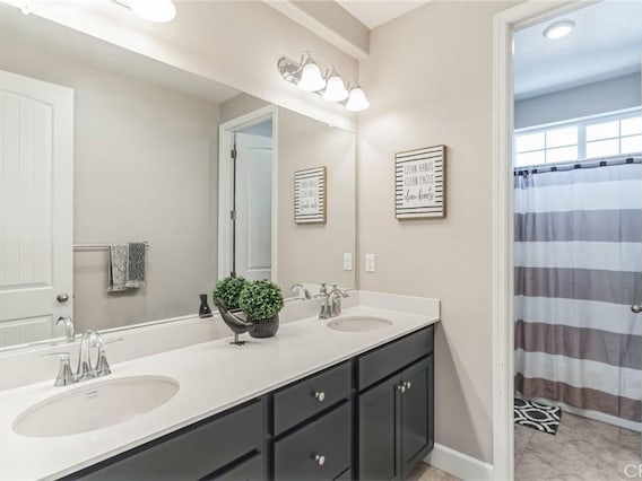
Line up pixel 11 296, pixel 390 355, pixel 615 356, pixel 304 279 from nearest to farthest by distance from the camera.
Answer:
pixel 11 296 < pixel 390 355 < pixel 304 279 < pixel 615 356

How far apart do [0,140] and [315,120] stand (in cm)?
144

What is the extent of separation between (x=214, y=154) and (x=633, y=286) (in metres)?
2.78

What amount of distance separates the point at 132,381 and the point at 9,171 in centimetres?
75

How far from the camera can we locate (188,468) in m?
0.91

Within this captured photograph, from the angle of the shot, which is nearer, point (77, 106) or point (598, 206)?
point (77, 106)

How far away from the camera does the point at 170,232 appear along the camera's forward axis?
150 cm

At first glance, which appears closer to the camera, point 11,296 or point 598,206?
point 11,296

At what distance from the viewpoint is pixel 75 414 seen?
1051mm

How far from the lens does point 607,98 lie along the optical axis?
2857mm

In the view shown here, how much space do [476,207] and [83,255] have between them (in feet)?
5.71

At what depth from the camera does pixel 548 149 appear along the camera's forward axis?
125 inches

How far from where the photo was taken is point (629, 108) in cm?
277

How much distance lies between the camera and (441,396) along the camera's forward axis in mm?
1977

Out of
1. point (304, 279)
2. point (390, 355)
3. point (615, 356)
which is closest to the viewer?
point (390, 355)

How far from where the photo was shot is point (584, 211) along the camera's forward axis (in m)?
2.59

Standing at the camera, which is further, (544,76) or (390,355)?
(544,76)

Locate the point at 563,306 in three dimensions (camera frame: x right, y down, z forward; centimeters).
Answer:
(180, 49, 268)

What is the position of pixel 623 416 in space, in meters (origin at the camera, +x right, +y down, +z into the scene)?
(2.03, 1.18, 2.42)

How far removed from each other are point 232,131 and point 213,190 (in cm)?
30

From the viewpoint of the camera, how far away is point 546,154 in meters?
3.19

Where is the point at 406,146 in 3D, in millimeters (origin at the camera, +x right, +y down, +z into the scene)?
(499, -551, 2116)

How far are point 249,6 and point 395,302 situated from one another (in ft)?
5.67
